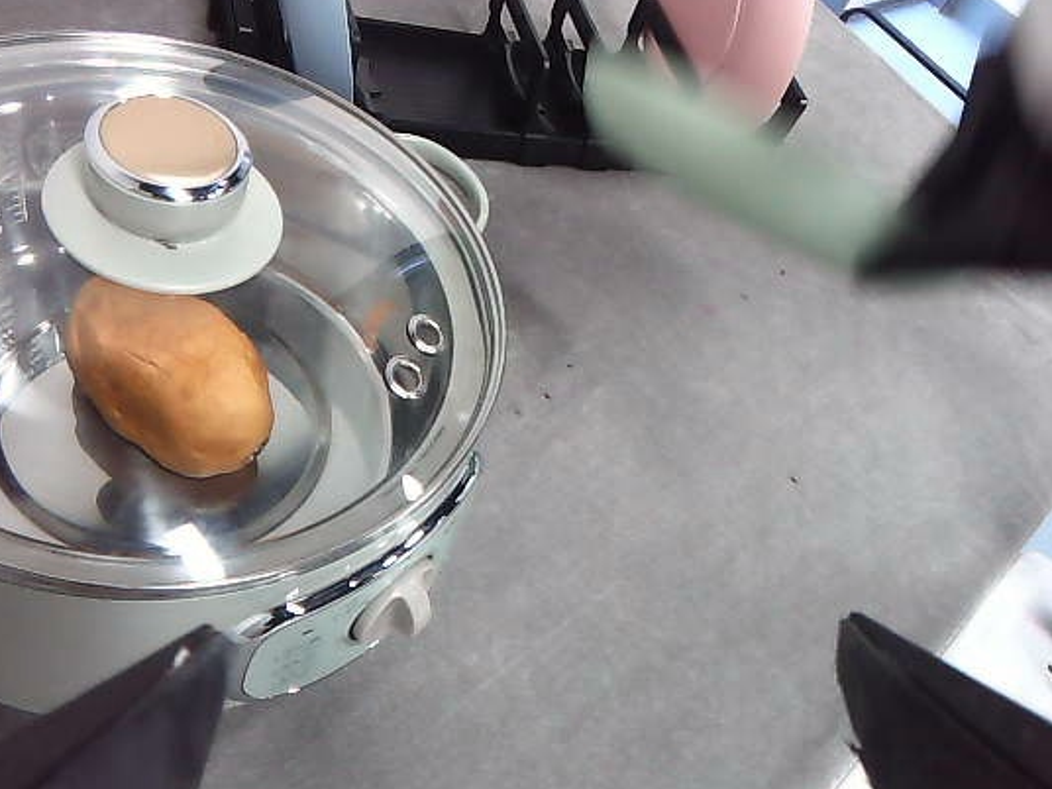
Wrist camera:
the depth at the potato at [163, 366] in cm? About 33.2 cm.
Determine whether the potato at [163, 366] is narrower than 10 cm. Yes.
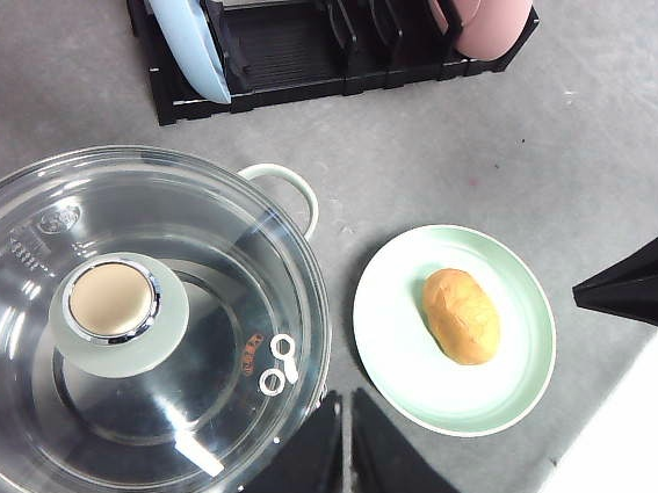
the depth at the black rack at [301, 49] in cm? About 57.4 cm.
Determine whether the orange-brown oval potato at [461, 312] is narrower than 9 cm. Yes.
